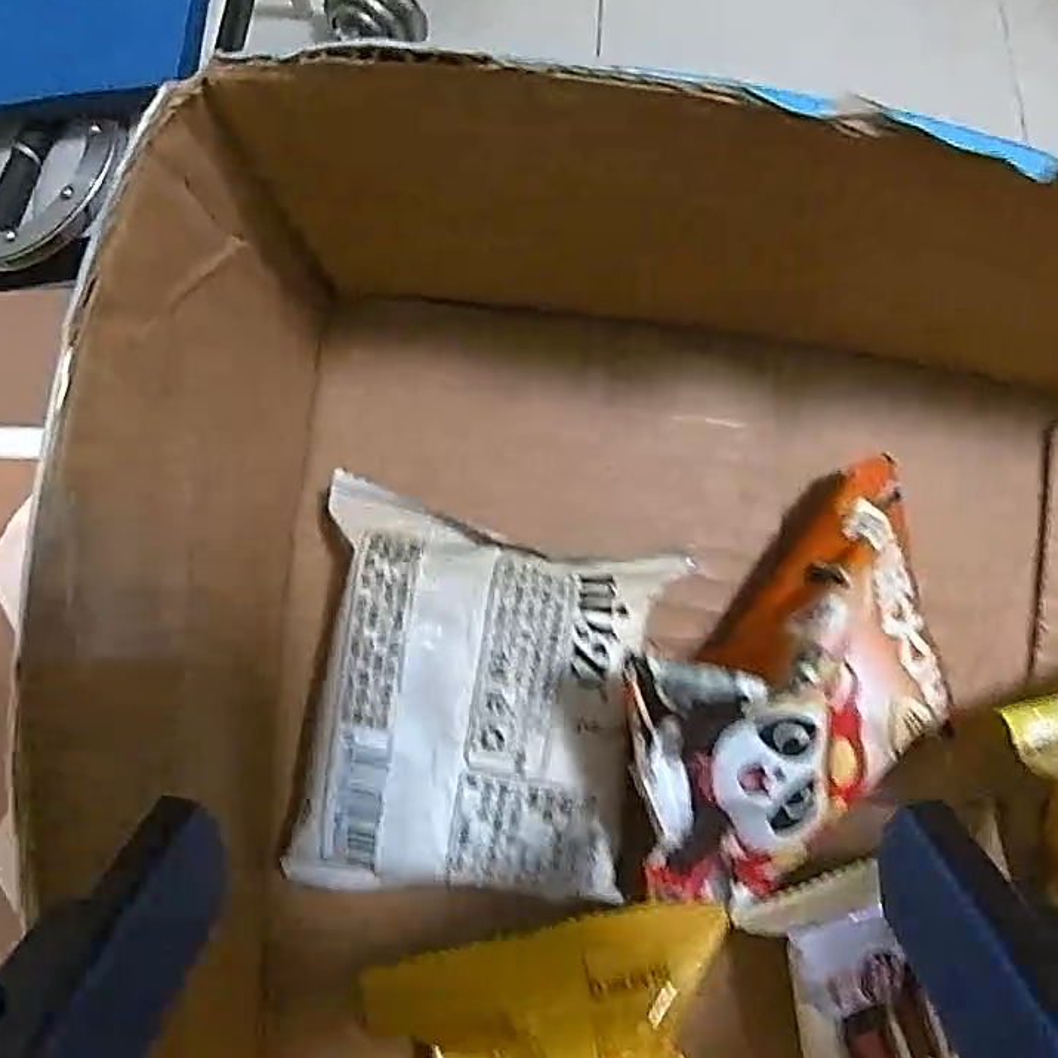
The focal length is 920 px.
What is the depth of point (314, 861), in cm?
19.9
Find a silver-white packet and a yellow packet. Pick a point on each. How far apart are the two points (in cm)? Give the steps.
Silver-white packet: at (453, 715), depth ≈ 19.2 cm
Yellow packet: at (557, 1040), depth ≈ 17.2 cm
Offset across the image ≈ 7.1 cm
Depth offset = 19.2 − 17.2 = 2.0 cm
Straight-line distance = √(offset across the image² + depth offset²) = √(7.1² + 2.0²) = 7.4 cm
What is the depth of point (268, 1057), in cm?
20.8
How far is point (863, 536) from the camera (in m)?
0.194
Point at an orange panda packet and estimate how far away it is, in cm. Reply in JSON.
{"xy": [838, 671], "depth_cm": 17.5}
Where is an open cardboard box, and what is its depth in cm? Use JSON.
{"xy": [187, 582], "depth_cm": 15.6}
